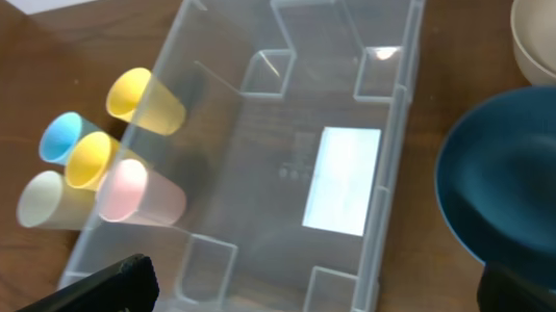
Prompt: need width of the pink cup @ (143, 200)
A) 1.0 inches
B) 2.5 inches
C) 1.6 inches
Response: B

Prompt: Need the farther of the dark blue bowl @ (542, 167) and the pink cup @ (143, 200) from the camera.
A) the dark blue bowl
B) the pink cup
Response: B

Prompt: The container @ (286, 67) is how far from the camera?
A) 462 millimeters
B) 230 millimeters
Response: A

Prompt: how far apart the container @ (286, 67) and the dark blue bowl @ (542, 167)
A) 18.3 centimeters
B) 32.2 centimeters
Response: B

